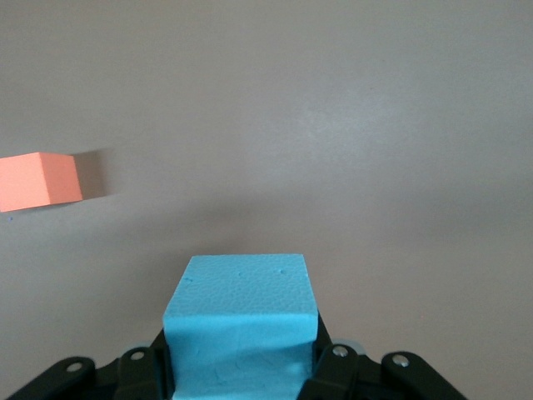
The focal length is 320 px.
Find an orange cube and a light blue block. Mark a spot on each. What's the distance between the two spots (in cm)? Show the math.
Orange cube: at (36, 179), depth ≈ 35.6 cm
Light blue block: at (241, 316), depth ≈ 11.7 cm
Offset in the image plane ≈ 25.8 cm
Depth offset = 35.6 - 11.7 = 23.9 cm
Straight-line distance = √(offset in the image plane² + depth offset²) = √(25.8² + 23.9²) = 35.2 cm
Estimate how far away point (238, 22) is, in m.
0.395
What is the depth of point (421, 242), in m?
0.414
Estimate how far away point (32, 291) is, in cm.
43.3
